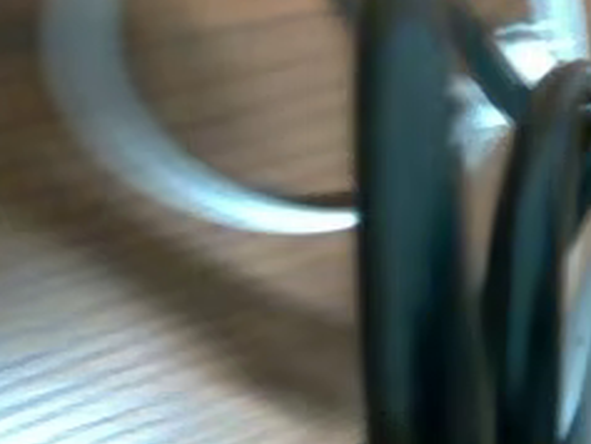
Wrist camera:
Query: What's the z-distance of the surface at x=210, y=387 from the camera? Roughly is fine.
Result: Around 15 centimeters.
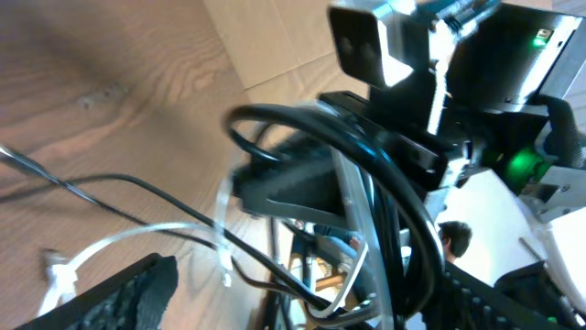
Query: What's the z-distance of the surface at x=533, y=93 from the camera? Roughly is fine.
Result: Around 18 centimeters.
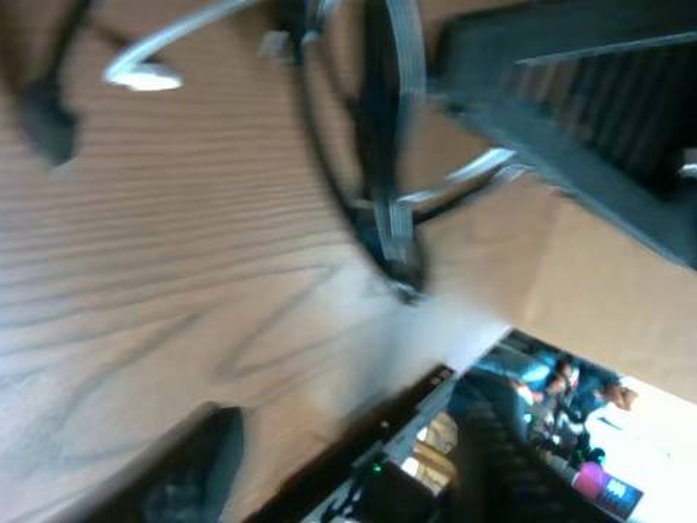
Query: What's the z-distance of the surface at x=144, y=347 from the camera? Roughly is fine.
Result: Around 22 centimeters.
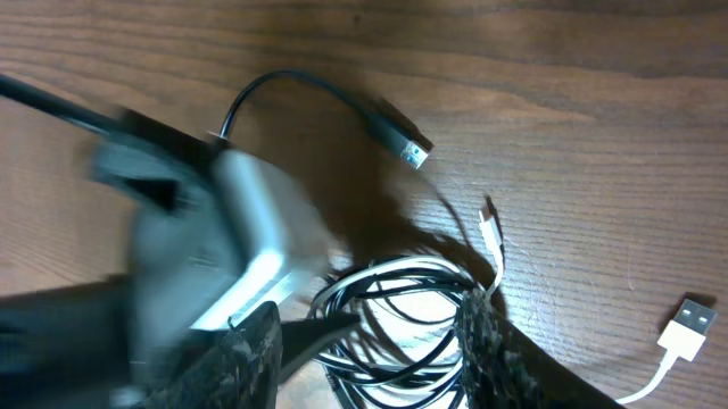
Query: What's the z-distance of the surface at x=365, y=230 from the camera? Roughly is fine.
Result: Around 23 centimeters.
